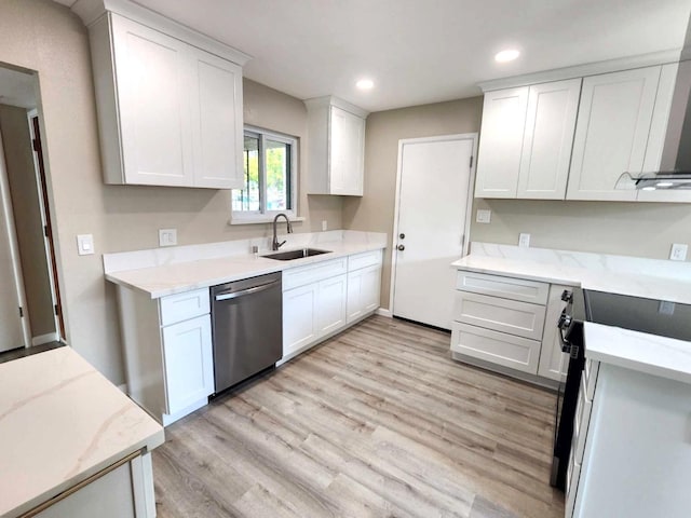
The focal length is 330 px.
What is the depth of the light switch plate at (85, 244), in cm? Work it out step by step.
Edge pixels: (85, 234), (85, 255)
Real span ≈ 13.3 cm
Apparent span = 255 - 234 = 21 px
Distance = focal length · real span / apparent span = 330 · 13.3 / 21 = 209.0 cm
